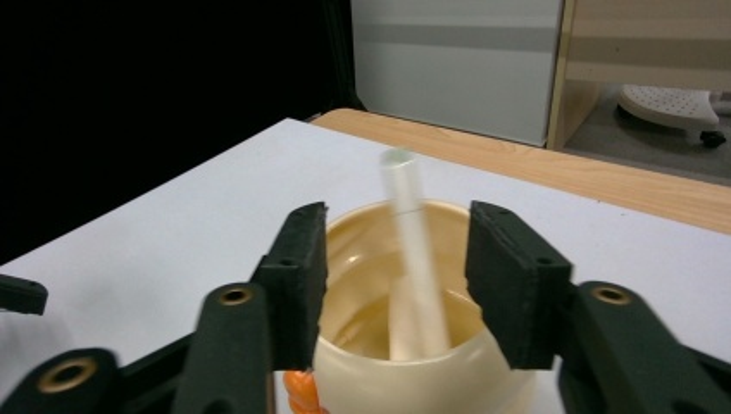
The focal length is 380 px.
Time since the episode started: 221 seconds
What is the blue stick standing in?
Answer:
The stick is white rather than blue, and it is standing in a cream-coloured cup.
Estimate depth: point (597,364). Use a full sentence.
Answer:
Point (597,364) lies at roughly 58 mm from the camera.
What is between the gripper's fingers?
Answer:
A cream-coloured cup
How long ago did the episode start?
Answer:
The episode started 221 seconds ago.
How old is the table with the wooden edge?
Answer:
I can't tell the table's age from a photo.
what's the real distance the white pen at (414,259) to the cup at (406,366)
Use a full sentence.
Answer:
As the crow flies, the white pen at (414,259) to the cup at (406,366) is 66 mm.
